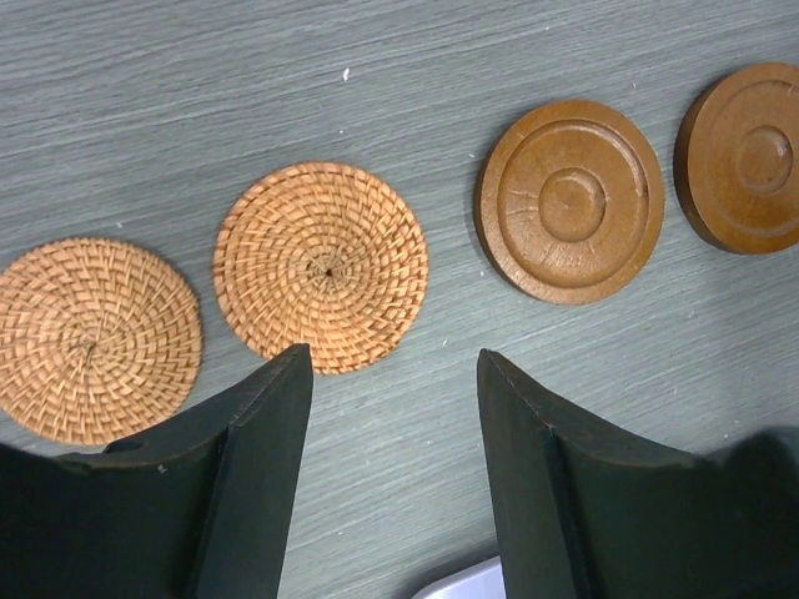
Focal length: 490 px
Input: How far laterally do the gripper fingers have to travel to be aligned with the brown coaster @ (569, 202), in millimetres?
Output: Something like 95 mm right.
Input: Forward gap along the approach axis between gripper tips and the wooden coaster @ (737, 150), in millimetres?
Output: 167 mm forward.
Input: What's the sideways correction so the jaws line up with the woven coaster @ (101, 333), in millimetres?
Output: Estimate: 138 mm left.
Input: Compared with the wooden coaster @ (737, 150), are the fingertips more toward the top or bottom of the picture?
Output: The fingertips are nearer the bottom of the picture than the wooden coaster @ (737, 150).
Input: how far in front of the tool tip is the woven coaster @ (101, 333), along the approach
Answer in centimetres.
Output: Roughly 5.1 cm.
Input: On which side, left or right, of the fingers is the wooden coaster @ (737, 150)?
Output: Right, judging by the image.
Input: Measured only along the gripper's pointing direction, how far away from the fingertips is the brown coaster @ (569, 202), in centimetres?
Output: 13.0 cm from the fingertips.
